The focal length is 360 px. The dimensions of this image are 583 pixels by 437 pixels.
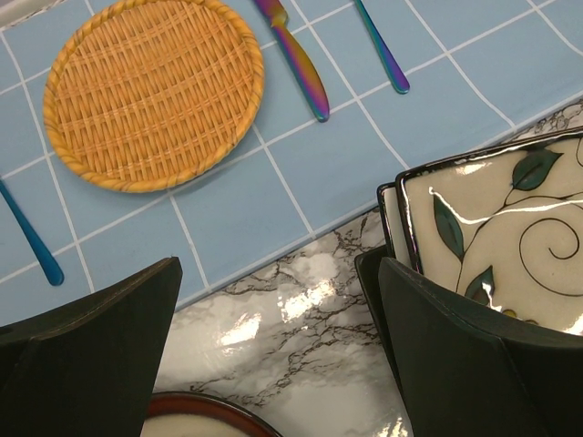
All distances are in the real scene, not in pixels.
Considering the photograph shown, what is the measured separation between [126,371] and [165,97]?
24.0 centimetres

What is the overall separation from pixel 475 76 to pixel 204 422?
1.036ft

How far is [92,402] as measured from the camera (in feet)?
0.282

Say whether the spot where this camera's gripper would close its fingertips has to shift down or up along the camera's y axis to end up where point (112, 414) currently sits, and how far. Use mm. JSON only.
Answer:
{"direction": "down", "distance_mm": 33}

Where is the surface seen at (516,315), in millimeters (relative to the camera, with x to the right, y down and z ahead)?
(116, 48, 184)

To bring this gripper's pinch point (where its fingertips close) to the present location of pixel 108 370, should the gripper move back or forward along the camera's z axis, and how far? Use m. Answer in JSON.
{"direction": "back", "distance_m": 0.056}

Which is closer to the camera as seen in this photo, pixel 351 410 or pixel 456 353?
pixel 456 353

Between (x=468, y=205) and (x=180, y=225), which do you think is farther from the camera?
(x=180, y=225)

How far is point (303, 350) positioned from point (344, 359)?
28mm

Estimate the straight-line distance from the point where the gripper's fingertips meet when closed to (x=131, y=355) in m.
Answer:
0.064

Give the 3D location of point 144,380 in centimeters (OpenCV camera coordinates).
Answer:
(-4.8, 5.1, 11.5)

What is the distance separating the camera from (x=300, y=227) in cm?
25.8

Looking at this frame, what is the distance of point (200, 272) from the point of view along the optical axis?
258 millimetres

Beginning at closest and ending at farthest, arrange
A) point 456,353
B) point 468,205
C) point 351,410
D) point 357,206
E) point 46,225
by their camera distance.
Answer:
point 456,353 < point 468,205 < point 351,410 < point 357,206 < point 46,225

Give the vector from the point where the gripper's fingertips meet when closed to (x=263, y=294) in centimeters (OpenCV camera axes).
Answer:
(-1.5, 3.2, 10.3)

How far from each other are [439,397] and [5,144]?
1.218ft

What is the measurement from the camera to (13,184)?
11.46 inches

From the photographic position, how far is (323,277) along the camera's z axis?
9.89 inches

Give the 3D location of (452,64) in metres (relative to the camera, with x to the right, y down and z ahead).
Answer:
(0.125, -0.126, 0.280)

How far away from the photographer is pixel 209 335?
0.249m

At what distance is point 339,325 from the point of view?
0.243m

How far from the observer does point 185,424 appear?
0.226 meters

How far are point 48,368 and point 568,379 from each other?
9.1 cm

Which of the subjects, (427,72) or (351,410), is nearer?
(351,410)

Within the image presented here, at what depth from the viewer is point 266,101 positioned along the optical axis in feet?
0.941

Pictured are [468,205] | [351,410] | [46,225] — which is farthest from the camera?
[46,225]

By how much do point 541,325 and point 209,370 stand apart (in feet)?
0.662
